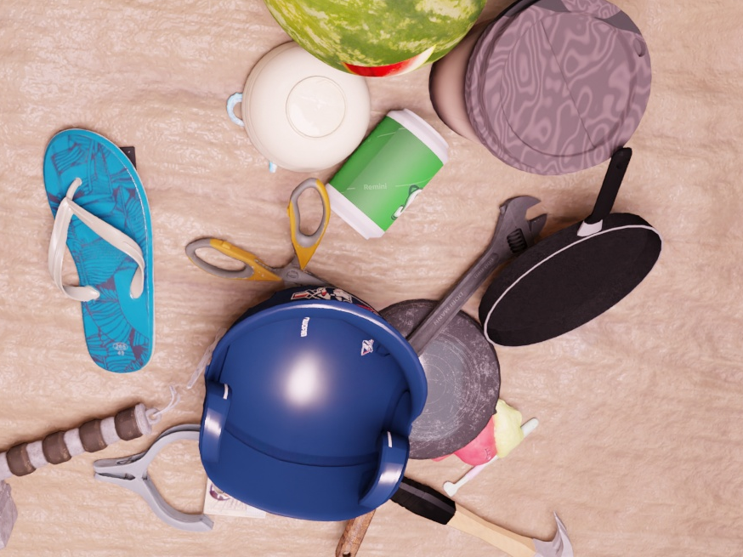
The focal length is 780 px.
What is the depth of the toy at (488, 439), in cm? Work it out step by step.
Edges: (436, 461), (503, 401)
Physical span ~ 11.6 cm
Apparent span = sqrt((503 - 436)**2 + (461 - 401)**2) = 90 px
Distance = focal length * physical span / apparent span = 780 * 11.6 / 90 = 100.5 cm
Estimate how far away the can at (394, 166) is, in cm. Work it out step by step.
Edges: (428, 123), (343, 220)
Physical span ~ 14.8 cm
Apparent span = sqrt((428 - 343)**2 + (220 - 123)**2) = 129 px
Distance = focal length * physical span / apparent span = 780 * 14.8 / 129 = 89.5 cm
